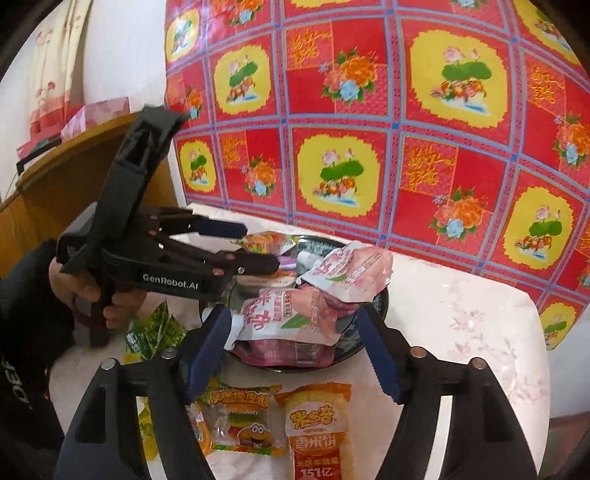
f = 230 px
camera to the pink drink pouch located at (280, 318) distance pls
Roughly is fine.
14 cm

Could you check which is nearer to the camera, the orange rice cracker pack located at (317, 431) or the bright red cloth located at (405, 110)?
The orange rice cracker pack

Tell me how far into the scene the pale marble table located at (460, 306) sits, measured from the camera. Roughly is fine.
18 cm

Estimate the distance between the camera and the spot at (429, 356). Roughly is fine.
7 cm

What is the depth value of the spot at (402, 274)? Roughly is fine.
24 cm

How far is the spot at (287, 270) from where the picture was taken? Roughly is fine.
22 cm

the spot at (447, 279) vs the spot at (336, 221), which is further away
The spot at (336, 221)

